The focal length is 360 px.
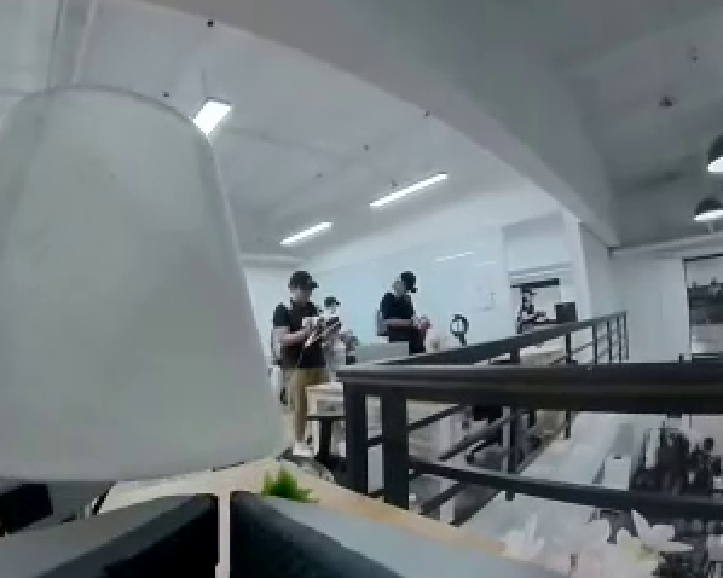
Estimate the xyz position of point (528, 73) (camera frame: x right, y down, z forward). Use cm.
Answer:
(135.8, -159.7, 270.7)

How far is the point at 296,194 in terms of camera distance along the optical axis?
6190 mm

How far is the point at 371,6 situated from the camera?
135.4 cm

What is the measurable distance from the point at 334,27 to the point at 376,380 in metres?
1.241

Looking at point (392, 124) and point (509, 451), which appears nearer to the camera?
point (509, 451)

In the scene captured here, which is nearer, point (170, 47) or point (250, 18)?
point (250, 18)

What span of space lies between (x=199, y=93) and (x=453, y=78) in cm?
265.1

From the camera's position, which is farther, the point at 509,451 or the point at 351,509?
the point at 509,451

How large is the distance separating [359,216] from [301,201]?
102.3cm

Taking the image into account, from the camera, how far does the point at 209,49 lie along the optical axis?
2726 millimetres

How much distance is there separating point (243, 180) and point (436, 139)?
2860 mm

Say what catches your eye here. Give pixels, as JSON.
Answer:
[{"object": "shade", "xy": [78, 296]}]

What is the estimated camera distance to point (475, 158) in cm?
566.6

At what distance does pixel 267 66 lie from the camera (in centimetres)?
318.0

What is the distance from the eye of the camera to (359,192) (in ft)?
21.385

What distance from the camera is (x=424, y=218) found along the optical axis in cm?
615.4

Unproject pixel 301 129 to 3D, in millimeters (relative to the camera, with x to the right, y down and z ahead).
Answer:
(-658, -1991, 4393)

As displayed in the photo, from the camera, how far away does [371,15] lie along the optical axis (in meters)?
1.347
